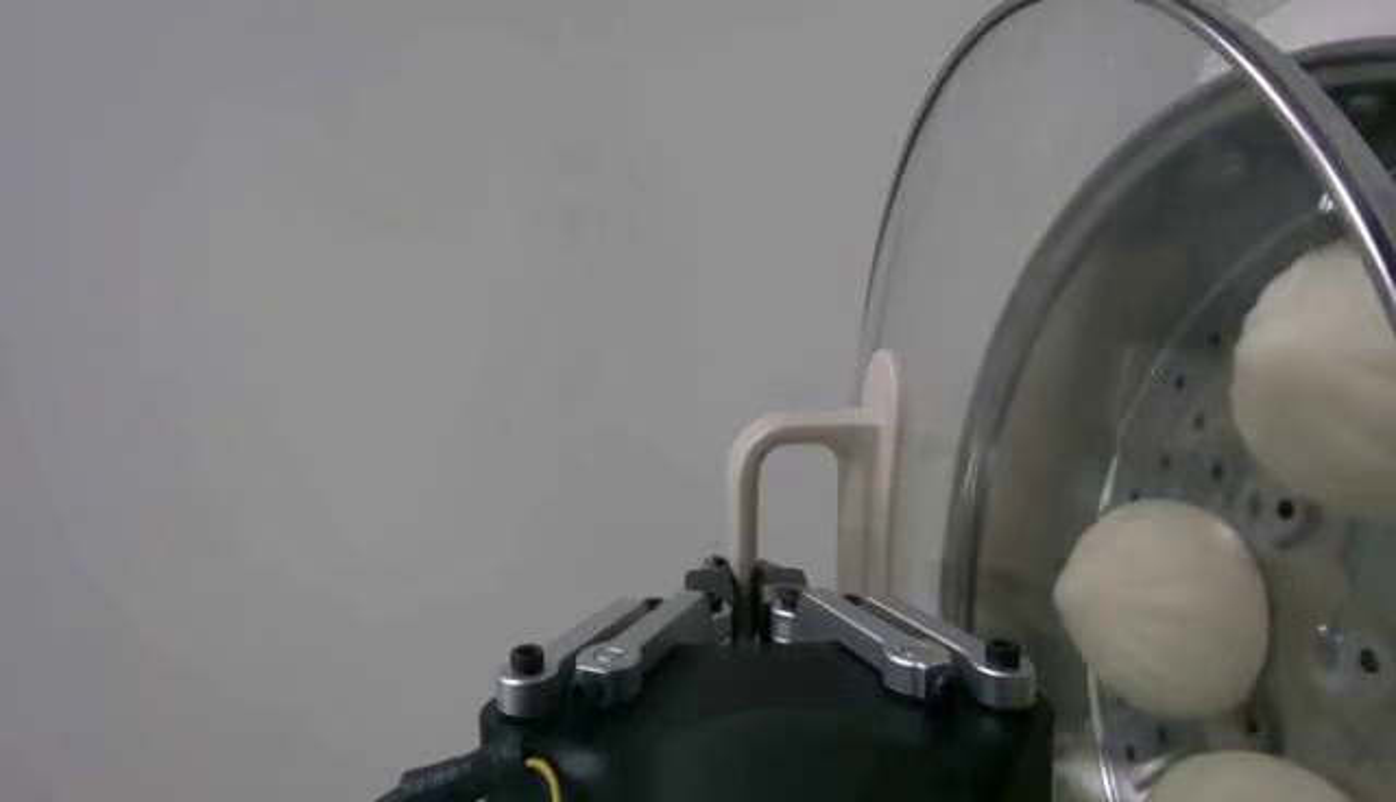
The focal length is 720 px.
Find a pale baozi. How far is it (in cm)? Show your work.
Pixel: (1161, 585)
Edge pixels: (1123, 696), (1213, 516)
Span in the image = √((1213 − 1123)² + (696 − 516)²) = 201 px
Real span ≈ 7.0 cm
Depth = focal length × real span / span in the image = 720 × 7.0 / 201 = 25.1 cm
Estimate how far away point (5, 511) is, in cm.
52.5
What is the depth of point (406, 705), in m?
0.54
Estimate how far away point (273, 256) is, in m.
0.52
